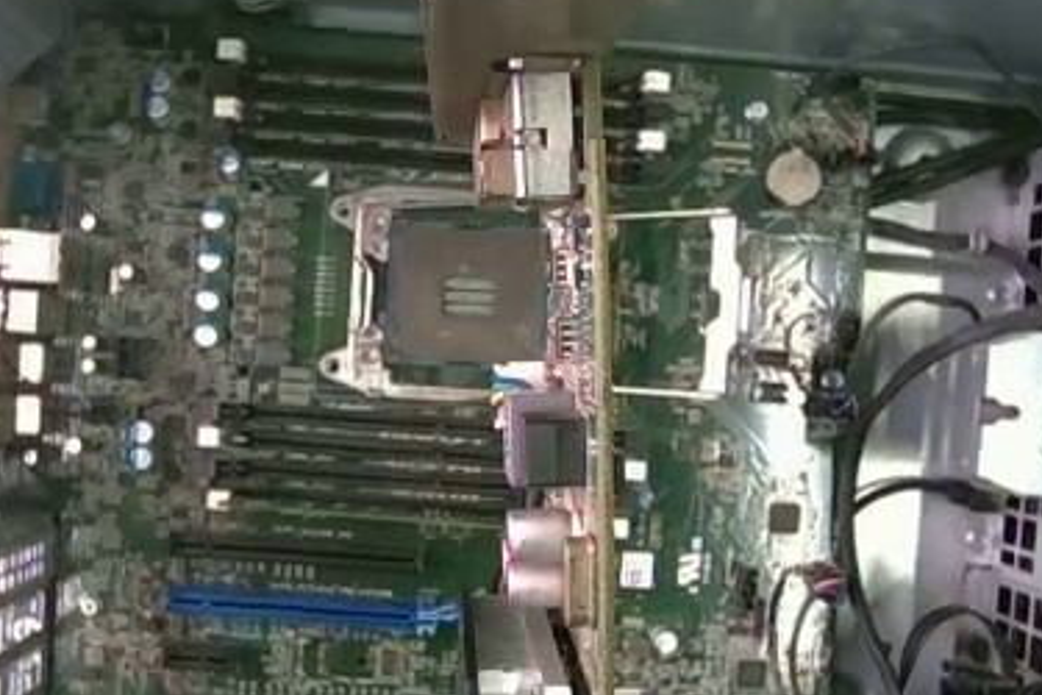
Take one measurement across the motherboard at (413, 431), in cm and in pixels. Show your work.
True size ≈ 29.2 cm
Edges: (40, 454), (852, 405)
Apparent size = √((852 − 40)² + (454 − 405)²) = 813 px
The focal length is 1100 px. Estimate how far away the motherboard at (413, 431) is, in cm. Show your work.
Distance from the camera = focal length × true size ÷ apparent size = 1100 × 29.2 ÷ 813 = 39.5 cm
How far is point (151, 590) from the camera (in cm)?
39.8
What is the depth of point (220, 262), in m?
0.39
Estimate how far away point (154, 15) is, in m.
0.38
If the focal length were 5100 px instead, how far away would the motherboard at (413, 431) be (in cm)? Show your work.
Distance from the camera = focal length × true size ÷ apparent size = 5100 × 29.2 ÷ 813 = 183.2 cm
